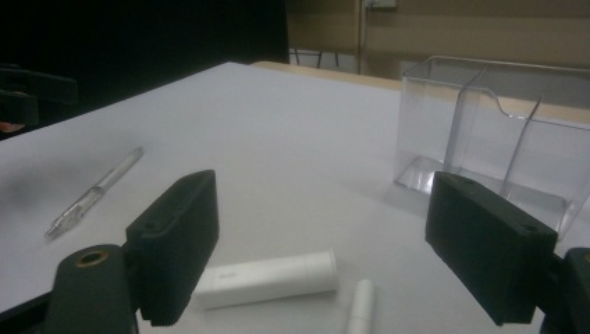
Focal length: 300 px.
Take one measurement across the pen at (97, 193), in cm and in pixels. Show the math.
Real size: about 13.9 cm
Edges: (46, 239), (143, 152)
Size in the image = sqrt((143 - 46)^2 + (239 - 152)^2) = 130 px
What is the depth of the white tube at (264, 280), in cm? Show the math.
Real size: about 2.4 cm
Edges: (262, 260), (267, 300)
Size in the image = sqrt((267 - 262)^2 + (300 - 260)^2) = 40 px
Depth = focal length * real size / size in the image = 300 * 2.4 / 40 = 18.0 cm
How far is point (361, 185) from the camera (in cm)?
28.5
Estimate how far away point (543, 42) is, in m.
1.333
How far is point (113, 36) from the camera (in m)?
0.922
